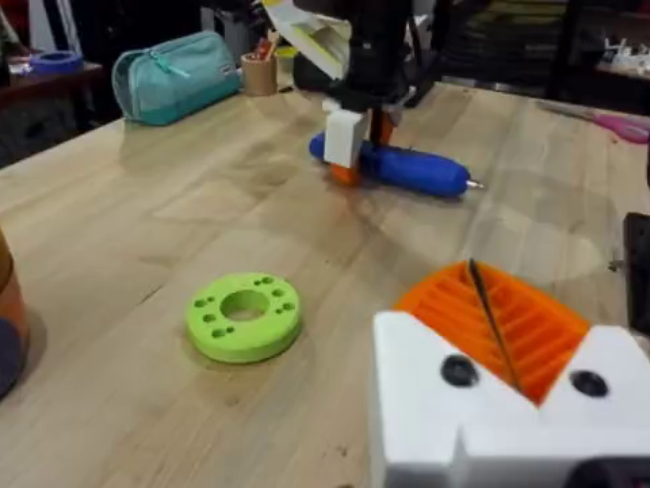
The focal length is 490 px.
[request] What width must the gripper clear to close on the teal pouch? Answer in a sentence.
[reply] Side to side, the width of the teal pouch is about 0.11 meters.
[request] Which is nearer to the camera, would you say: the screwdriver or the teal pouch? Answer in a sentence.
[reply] Of the teal pouch and the screwdriver, the one nearer the lens is the screwdriver.
